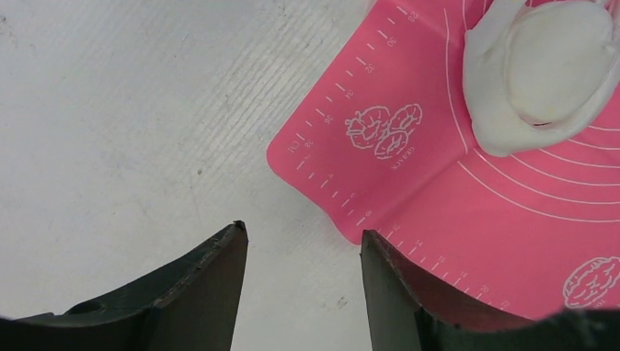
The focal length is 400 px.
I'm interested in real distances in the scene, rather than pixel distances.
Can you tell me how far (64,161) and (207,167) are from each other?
0.09 metres

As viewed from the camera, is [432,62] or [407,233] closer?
[432,62]

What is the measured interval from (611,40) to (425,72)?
0.09m

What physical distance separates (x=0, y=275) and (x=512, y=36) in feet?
1.18

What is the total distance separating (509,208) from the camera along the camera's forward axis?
0.25 metres

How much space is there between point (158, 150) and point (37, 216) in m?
0.10

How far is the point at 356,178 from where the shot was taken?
0.25 meters

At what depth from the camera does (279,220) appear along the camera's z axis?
25.8cm

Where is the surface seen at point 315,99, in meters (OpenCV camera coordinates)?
(0.004, -0.045, 0.239)

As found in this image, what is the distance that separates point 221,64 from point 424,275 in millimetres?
185

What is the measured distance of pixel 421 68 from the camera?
0.751ft

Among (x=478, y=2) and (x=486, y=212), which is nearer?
(x=478, y=2)

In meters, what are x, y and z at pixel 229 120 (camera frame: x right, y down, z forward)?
(-0.049, -0.033, 0.245)

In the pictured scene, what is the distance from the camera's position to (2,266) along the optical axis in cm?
27.5

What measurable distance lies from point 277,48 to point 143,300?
0.604ft

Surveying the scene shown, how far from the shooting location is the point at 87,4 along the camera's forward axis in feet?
0.76

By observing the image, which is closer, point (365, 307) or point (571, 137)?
point (571, 137)

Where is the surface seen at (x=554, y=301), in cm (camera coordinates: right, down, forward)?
(16.5, 8.5, 26.0)

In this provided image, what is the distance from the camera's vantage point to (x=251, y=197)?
0.837ft

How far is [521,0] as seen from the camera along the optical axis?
199 millimetres

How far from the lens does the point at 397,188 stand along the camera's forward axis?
0.25 metres
